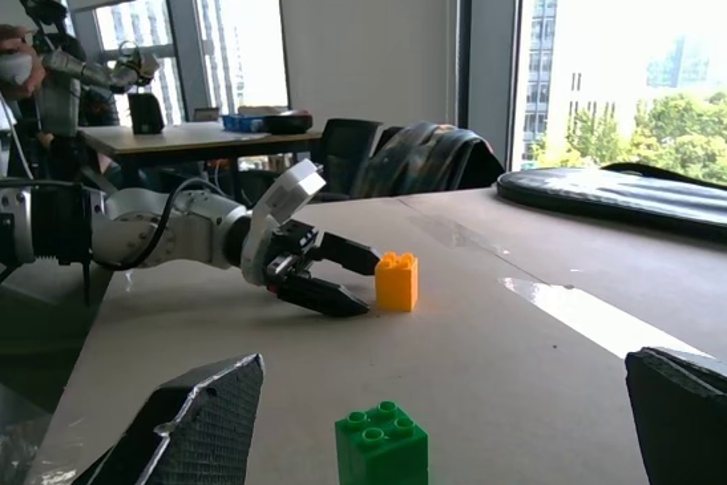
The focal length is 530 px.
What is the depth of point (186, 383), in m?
0.08
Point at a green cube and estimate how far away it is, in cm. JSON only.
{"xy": [380, 461], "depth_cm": 21.5}
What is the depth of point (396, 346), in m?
0.37
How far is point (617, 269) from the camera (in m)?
0.50
